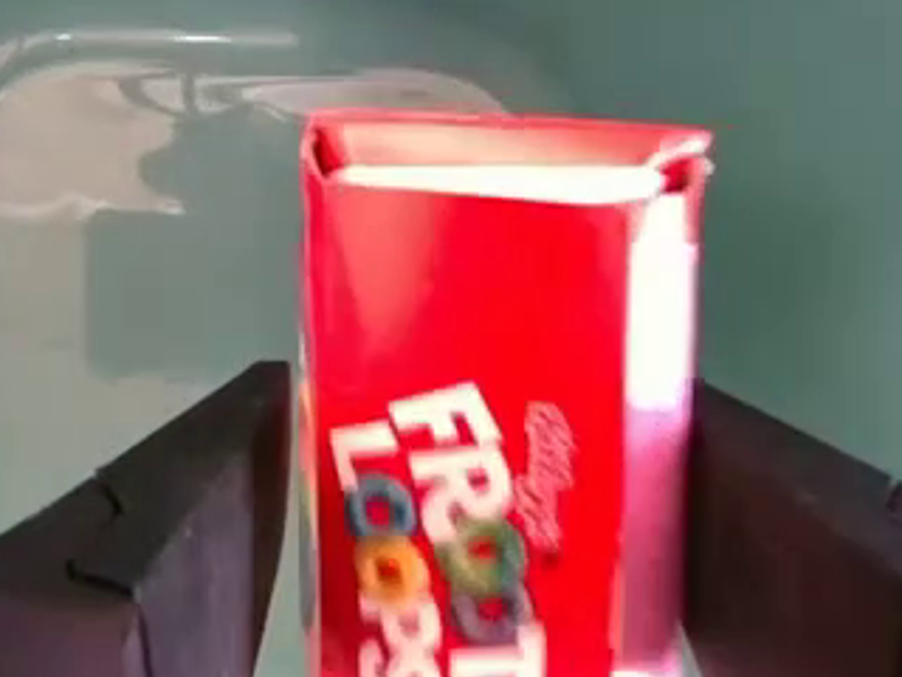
[request] Could you estimate how far the red box at (489, 424) is from the camera? Answer in centimetres.
[reply] approximately 7.9 cm
